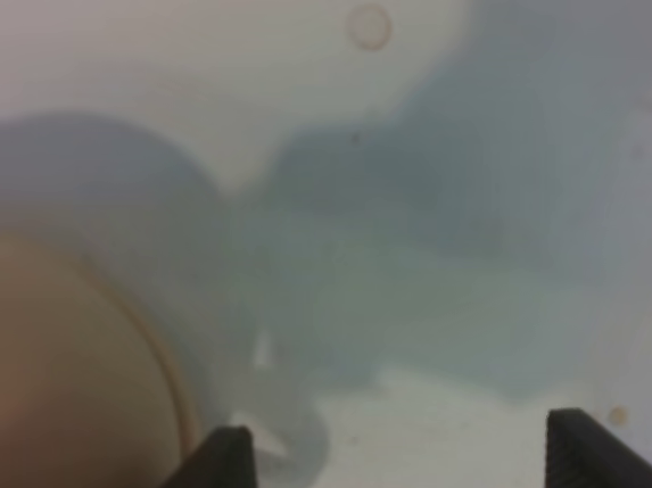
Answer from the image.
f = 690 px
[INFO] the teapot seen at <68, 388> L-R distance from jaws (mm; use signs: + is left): +67
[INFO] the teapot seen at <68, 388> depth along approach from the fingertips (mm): 34
